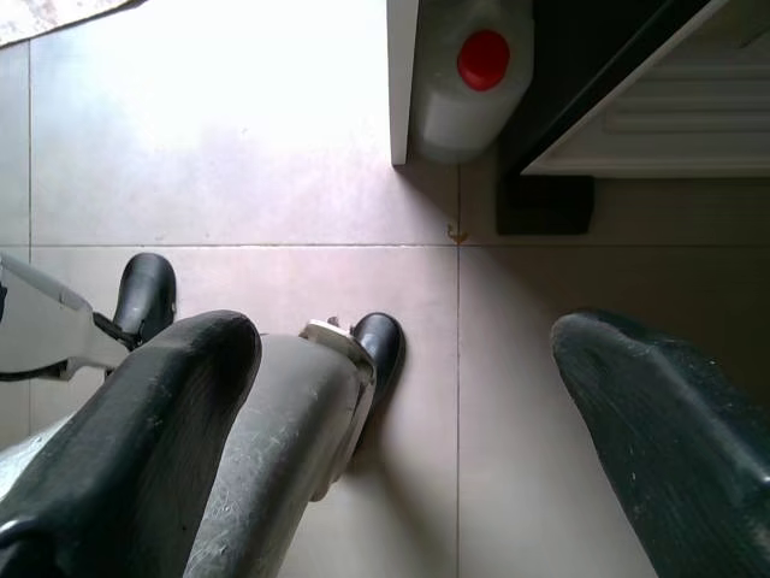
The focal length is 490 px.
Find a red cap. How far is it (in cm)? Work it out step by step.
Position in the image: (475, 71)
Edges: (460, 50), (506, 69)
Size in pixels = sqrt((506 - 460)^2 + (69 - 50)^2) = 50 px
Actual size ≈ 4.0 cm
Depth = focal length * actual size / size in pixels = 490 * 4.0 / 50 = 39.2 cm
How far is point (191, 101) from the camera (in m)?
0.646
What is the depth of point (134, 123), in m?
0.651
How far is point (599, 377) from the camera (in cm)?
8.5
